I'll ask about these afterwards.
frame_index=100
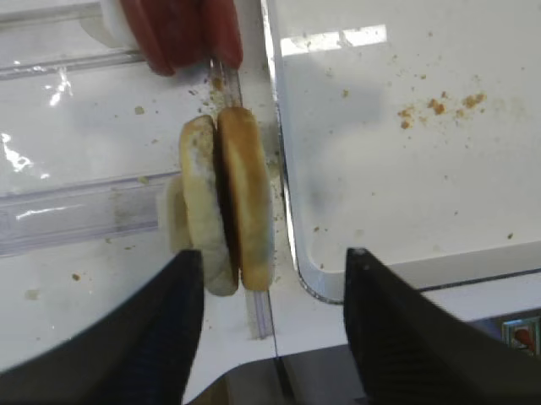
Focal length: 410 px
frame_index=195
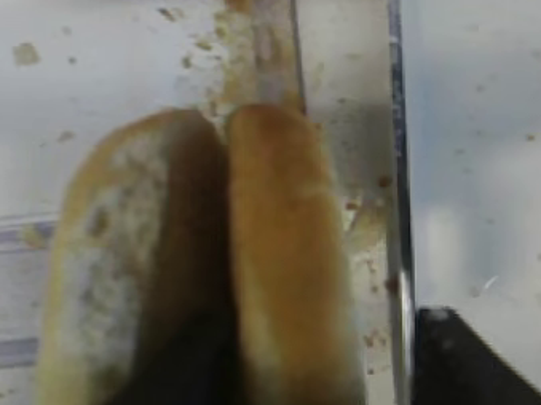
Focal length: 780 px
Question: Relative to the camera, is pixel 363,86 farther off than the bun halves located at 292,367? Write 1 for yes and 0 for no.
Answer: 1

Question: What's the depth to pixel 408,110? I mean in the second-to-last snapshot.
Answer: 10.3 inches.

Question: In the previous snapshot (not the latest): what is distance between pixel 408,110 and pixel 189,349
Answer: 8.2 inches.

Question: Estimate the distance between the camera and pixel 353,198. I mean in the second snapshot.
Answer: 7.4 inches.

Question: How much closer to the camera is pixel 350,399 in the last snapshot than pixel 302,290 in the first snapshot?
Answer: 6.8 inches.

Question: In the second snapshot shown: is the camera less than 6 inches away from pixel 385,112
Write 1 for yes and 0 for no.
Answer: 0

